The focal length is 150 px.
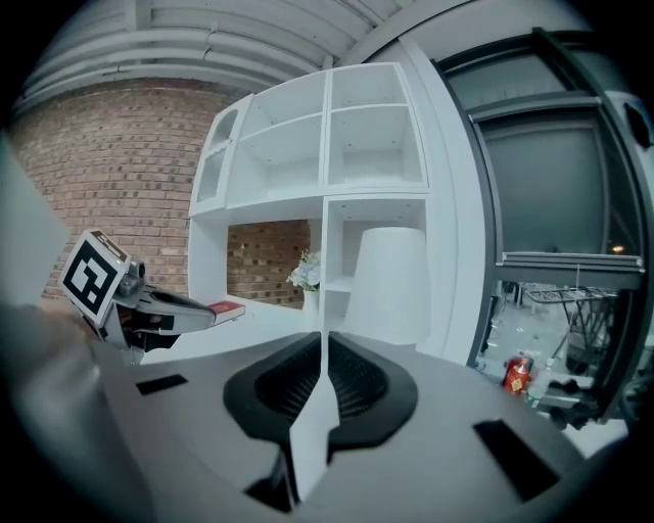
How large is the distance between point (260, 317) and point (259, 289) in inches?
14.00

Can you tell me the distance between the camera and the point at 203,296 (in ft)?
2.24

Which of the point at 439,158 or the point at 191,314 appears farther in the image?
the point at 439,158

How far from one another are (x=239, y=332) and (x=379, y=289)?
0.63m

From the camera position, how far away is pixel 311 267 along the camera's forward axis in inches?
20.92

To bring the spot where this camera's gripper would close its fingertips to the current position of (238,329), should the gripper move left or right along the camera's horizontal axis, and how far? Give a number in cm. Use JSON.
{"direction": "left", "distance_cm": 38.4}

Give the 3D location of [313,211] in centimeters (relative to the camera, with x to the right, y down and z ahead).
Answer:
(-5.4, -18.4, 57.1)

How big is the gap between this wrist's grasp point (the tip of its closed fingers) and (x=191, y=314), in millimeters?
167

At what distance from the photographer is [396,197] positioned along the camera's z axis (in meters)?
0.35

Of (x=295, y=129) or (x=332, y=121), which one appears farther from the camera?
(x=295, y=129)

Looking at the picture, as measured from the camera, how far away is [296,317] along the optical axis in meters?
0.67

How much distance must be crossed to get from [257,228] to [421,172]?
3.312ft

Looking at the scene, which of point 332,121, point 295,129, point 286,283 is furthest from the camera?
point 286,283

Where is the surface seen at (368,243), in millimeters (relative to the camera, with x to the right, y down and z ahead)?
(66, -27, 242)

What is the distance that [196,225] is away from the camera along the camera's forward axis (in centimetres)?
62.6

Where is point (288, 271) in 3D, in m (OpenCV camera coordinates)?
(-0.303, 0.086, 1.184)

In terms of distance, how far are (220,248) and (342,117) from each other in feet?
2.84

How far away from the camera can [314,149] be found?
0.61 meters

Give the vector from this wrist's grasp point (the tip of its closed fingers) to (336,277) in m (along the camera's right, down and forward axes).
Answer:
(0.038, 0.004, 0.404)

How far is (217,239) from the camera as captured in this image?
0.75 meters

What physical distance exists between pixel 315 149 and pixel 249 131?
328mm

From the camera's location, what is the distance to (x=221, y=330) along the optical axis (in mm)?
552

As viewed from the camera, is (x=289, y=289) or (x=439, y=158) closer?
(x=439, y=158)

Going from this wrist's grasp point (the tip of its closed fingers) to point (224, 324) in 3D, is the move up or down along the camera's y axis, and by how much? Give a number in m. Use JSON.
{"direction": "down", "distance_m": 0.246}

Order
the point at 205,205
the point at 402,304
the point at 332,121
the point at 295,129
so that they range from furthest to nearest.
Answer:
the point at 205,205 → the point at 295,129 → the point at 332,121 → the point at 402,304

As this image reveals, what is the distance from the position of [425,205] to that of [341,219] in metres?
0.30

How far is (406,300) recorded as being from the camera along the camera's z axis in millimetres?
203
